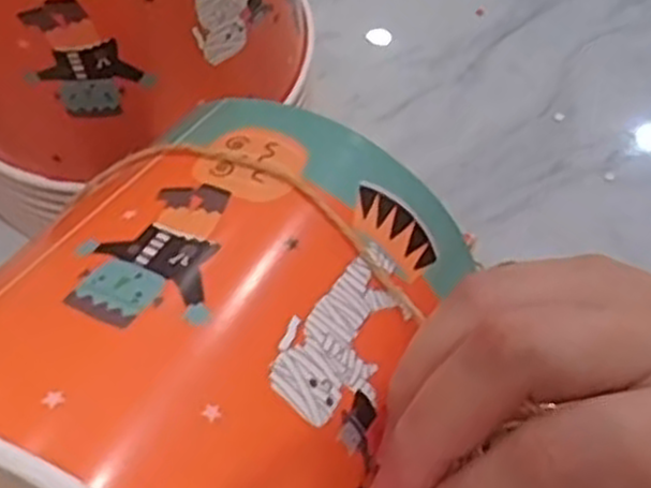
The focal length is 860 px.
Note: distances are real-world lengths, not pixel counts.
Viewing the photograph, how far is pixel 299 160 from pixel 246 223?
0.031 m

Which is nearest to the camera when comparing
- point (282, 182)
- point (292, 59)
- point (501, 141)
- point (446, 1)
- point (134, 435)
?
point (134, 435)

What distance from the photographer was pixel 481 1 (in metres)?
0.477

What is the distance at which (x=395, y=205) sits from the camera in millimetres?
259

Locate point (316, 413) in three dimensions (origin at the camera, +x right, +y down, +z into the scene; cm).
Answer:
(-0.2, 4.2, 21.6)

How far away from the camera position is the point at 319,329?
0.225m

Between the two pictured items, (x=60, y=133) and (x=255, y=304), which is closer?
(x=255, y=304)

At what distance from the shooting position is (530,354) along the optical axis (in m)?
0.183

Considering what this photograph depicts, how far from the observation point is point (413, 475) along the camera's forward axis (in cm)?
19.6

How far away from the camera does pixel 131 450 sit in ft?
0.622

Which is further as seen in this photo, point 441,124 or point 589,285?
point 441,124

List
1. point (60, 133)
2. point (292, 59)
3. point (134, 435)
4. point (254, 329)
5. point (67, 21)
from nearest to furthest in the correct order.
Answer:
point (134, 435)
point (254, 329)
point (67, 21)
point (60, 133)
point (292, 59)

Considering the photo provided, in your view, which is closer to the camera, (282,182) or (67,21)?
(282,182)

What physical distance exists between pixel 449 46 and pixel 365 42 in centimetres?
4.7

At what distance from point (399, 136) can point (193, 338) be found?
0.778ft

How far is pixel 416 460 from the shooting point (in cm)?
19.5

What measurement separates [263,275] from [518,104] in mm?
253

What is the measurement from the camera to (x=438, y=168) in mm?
412

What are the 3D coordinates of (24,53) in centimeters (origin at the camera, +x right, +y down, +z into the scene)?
(-10.0, -6.4, 29.3)

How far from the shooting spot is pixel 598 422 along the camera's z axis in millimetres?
182

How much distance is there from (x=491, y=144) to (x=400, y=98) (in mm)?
54

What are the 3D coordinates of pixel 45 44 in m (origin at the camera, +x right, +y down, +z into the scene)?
(-0.092, -0.066, 0.289)

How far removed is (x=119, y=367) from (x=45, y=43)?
136 millimetres
